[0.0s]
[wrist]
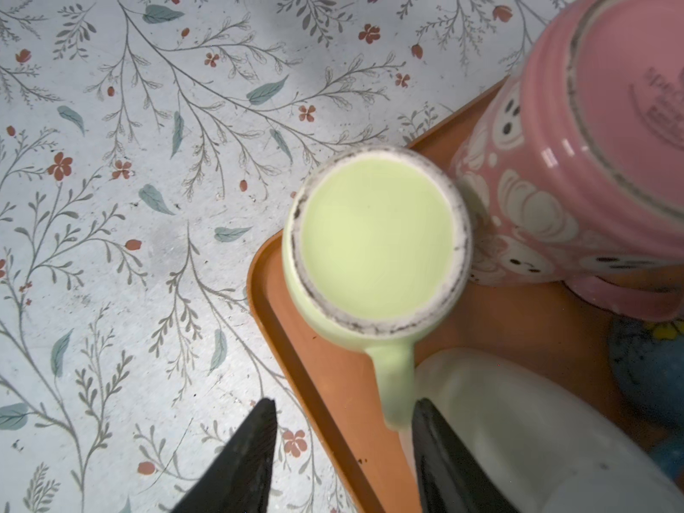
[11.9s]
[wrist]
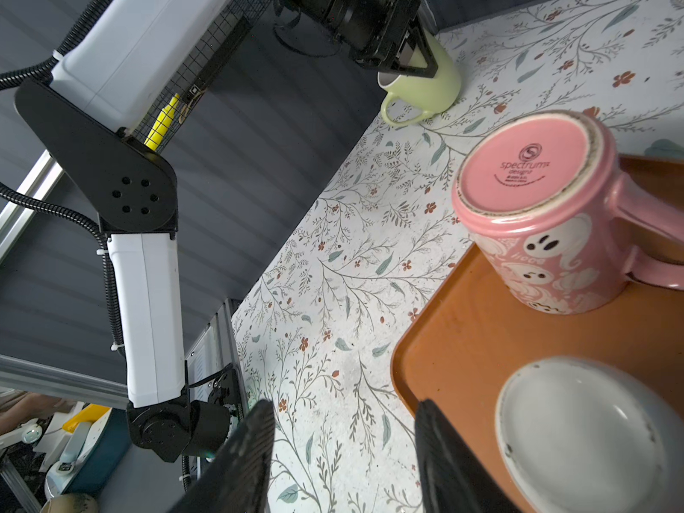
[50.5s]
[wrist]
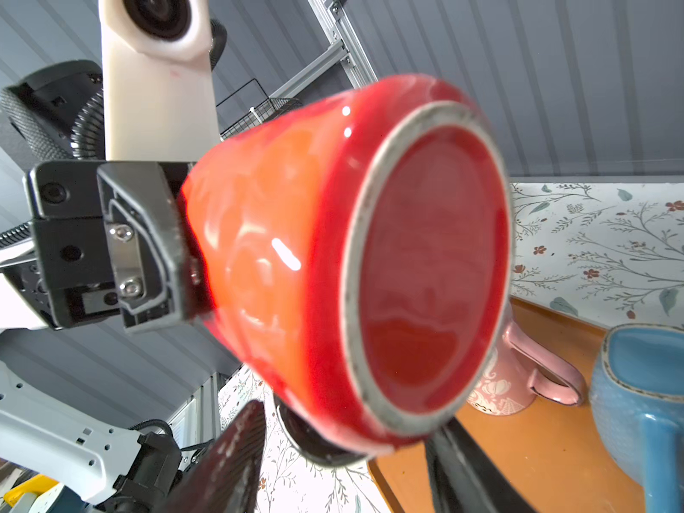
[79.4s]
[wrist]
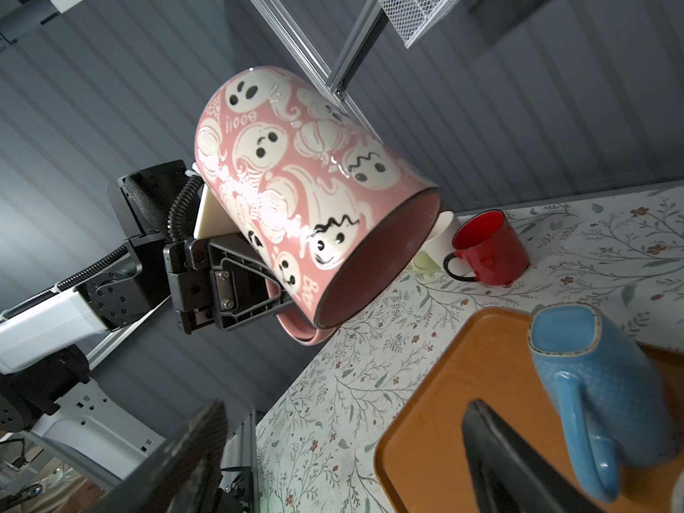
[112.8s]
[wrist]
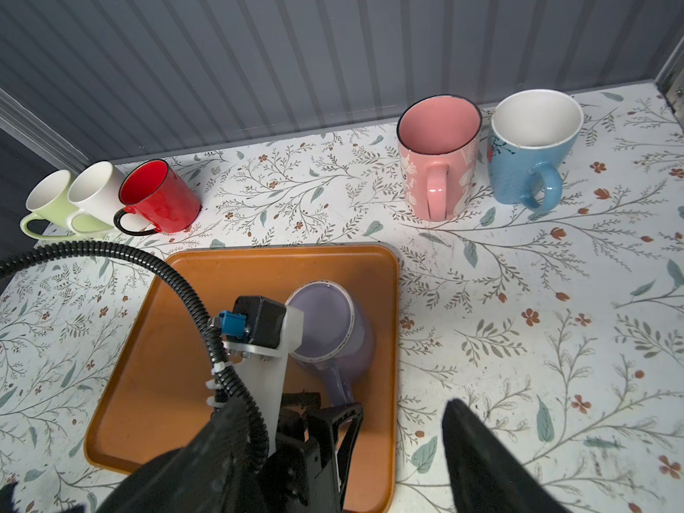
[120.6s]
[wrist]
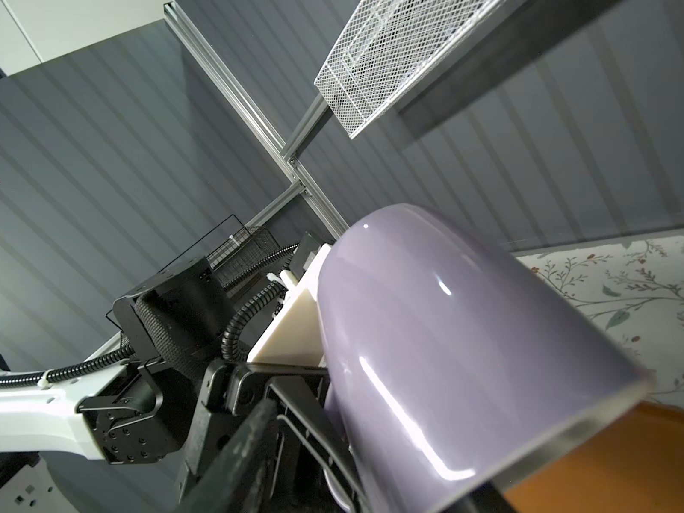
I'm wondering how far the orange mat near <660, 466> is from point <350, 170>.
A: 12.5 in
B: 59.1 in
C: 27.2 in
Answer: C
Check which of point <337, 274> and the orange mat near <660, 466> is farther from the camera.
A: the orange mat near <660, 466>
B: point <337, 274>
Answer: A
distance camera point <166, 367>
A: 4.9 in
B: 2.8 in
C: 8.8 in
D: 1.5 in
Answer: C
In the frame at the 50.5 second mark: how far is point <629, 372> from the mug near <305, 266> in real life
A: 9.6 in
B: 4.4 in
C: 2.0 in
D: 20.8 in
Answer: A
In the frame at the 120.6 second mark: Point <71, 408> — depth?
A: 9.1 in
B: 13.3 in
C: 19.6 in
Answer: A
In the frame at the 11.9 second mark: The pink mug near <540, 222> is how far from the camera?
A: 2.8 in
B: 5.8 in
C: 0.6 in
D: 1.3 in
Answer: B
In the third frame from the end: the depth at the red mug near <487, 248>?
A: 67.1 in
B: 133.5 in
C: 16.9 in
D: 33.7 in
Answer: C
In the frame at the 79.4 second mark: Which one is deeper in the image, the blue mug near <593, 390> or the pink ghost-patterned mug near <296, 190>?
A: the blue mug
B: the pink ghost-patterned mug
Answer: A
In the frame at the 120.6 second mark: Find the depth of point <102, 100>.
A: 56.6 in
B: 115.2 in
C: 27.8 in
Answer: C
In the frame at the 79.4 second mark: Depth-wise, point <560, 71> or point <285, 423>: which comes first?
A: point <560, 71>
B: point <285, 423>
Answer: A
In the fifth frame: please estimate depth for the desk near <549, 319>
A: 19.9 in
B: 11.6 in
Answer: B
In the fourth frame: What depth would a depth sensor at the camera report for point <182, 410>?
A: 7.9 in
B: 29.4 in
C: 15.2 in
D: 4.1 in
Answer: B
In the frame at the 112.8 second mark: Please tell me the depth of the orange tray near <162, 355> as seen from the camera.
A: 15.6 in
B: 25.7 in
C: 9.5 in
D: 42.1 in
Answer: A
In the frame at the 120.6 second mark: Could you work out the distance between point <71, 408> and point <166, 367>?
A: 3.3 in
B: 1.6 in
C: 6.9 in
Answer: A
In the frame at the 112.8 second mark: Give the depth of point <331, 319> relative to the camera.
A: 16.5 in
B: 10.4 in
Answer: B
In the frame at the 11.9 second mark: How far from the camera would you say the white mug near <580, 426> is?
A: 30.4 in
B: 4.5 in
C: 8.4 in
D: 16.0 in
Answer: B
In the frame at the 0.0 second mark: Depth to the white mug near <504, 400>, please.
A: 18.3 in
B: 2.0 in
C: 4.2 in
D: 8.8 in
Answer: C
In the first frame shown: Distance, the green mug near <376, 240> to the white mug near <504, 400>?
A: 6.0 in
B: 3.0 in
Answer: B
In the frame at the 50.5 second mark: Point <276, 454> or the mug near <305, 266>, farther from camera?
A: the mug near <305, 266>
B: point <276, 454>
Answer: B
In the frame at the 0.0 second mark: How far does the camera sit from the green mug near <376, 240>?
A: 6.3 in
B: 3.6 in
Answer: B
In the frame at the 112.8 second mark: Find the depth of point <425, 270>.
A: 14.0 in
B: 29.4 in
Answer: A
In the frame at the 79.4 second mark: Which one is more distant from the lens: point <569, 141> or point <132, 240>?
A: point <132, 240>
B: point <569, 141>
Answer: B
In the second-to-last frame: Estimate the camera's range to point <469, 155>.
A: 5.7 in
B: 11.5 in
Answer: B
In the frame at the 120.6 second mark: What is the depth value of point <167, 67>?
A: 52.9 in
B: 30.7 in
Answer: B
